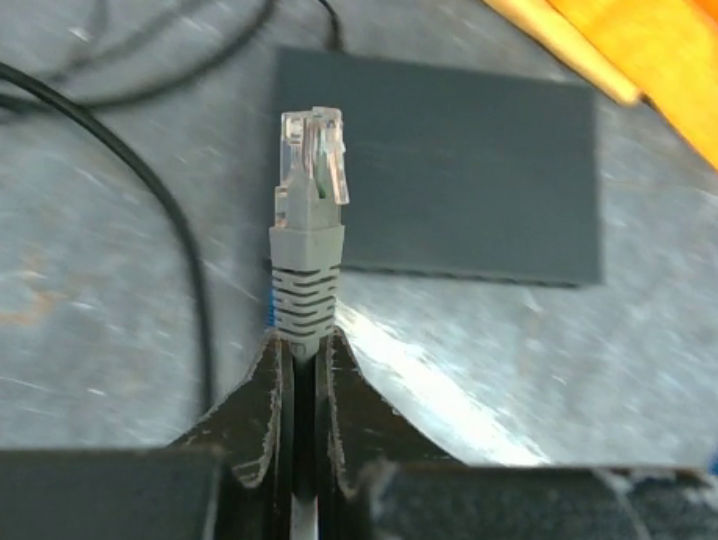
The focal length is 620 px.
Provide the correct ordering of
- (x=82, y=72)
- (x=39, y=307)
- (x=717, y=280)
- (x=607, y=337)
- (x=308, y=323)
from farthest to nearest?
(x=717, y=280) > (x=607, y=337) > (x=82, y=72) > (x=39, y=307) > (x=308, y=323)

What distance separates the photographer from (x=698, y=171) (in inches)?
13.54

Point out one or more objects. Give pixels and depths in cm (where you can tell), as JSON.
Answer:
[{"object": "small clear plug", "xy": [310, 168]}, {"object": "flat dark-grey rectangular switch", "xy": [463, 169], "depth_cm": 28.5}]

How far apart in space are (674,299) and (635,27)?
0.464 feet

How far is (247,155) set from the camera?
0.945ft

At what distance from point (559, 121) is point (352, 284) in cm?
12.7

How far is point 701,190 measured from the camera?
1.123 ft

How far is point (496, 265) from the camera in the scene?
280mm

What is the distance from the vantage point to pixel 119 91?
10.99 inches

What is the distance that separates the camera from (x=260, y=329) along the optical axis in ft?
0.905

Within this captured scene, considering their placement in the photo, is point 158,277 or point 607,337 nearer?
point 158,277

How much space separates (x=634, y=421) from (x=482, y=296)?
0.098 metres

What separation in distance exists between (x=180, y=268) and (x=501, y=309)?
0.154 meters

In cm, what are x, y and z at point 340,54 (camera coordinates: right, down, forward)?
(-0.9, -9.9, 28.1)

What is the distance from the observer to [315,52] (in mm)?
278

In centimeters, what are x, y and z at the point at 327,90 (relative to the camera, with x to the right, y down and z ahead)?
(-1.4, -8.1, 27.6)

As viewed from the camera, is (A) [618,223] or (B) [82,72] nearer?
(B) [82,72]

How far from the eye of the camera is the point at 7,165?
0.262 meters
